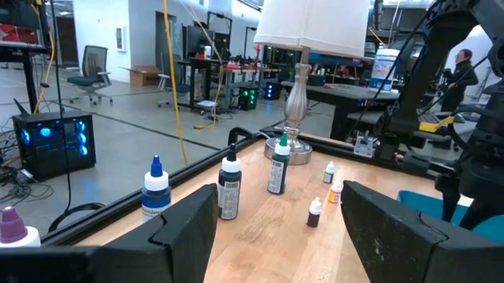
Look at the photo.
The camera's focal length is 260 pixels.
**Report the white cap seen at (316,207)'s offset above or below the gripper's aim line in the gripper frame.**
6.9 in down

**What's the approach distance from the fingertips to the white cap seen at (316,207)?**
9.8 in

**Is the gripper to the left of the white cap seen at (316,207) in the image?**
yep

